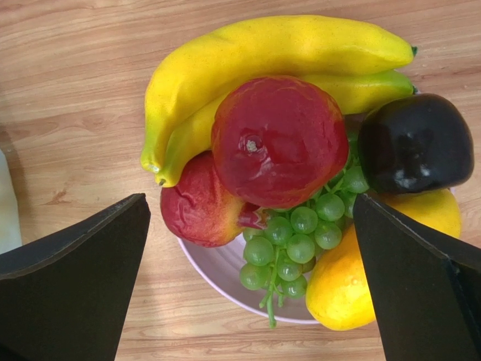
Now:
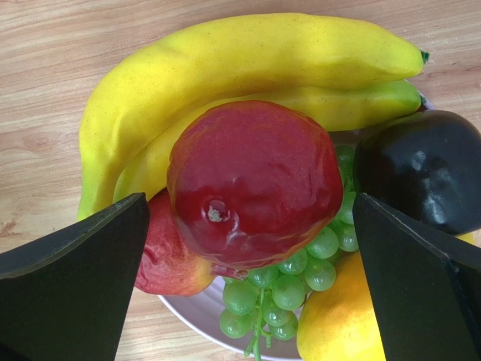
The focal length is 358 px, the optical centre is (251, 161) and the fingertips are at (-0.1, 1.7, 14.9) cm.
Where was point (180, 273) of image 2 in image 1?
[213, 218]
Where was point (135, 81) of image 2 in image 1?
[192, 58]
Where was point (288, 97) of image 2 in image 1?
[307, 81]
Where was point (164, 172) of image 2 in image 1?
[207, 132]
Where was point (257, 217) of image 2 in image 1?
[282, 150]
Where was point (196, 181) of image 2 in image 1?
[237, 125]
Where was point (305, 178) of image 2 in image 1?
[320, 124]
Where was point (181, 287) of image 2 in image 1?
[212, 232]
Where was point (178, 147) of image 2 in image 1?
[223, 104]
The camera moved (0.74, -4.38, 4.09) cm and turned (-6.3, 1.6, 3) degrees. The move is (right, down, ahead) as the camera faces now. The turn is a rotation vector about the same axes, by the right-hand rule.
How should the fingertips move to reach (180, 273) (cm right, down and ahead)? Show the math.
In image 1: (213, 218)
Lens distortion: small
Corrected for the turn = (213, 218) rotated by (6.3, -1.6, -3) degrees = (205, 180)
Shift in y = 180 − 273 = -93 px
Pixels from centre = 180 − 161 = 19 px
Depth = (focal length × move down − pixels from centre × move ahead) / shift = (358 × (-4.38) − 19 × 4.09) / (-93) = (-1568.04 − 77.71) / (-93) = -1645.75 / (-93) = 17.7 cm
Right of the camera = (x − centre x) × depth / focal length = (180 − 251) × 17.7 / 358 = -3.5 cm
Down from the camera = (y − centre y) × depth / focal length = (273 − 161) × 17.7 / 358 = 5.5 cm
Offset = (right, down, depth) − fingertips = (-3.5, 5.5, 17.7) − (-0.1, 1.7, 14.9) = (-3.4, 3.8, 2.8) cm
Between the fingers? no
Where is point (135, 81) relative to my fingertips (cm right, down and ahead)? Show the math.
In image 1: (192, 58)
Lens distortion: small
Corrected for the turn = (192, 58) rotated by (6.3, -1.6, -3) degrees = (173, 17)
Shift in y = 17 − 81 = -64 px
Pixels from centre = 17 − 161 = -144 px
Depth = (focal length × move down − pixels from centre × move ahead) / shift = (358 × (-4.38) − (-144) × 4.09) / (-64) = (-1568.04 − (-588.96)) / (-64) = -979.08 / (-64) = 15.3 cm
Right of the camera = (x − centre x) × depth / focal length = (135 − 251) × 15.3 / 358 = -5.0 cm
Down from the camera = (y − centre y) × depth / focal length = (81 − 161) × 15.3 / 358 = -3.4 cm
Offset = (right, down, depth) − fingertips = (-5.0, -3.4, 15.3) − (-0.1, 1.7, 14.9) = (-4.9, -5.1, 0.4) cm
Between the fingers? no
